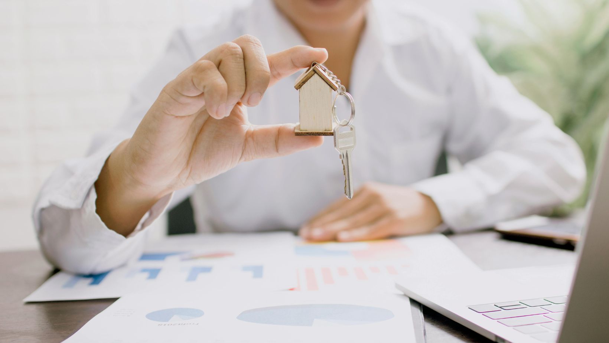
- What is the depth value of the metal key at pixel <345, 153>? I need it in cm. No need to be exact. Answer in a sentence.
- In this image, the depth of the metal key at pixel <345, 153> is roughly 50 centimeters.
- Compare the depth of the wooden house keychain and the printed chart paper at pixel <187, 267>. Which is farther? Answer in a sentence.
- Measured from the camera, the farther of the wooden house keychain and the printed chart paper at pixel <187, 267> is the printed chart paper.
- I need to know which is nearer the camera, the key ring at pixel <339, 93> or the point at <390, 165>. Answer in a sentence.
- Checking the key ring at pixel <339, 93> against the point at <390, 165>, the one with less depth is the key ring at pixel <339, 93>.
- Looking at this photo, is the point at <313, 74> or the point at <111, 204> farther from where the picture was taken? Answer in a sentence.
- Comparing the point at <313, 74> with the point at <111, 204>, the object at greater depth is the point at <111, 204>.
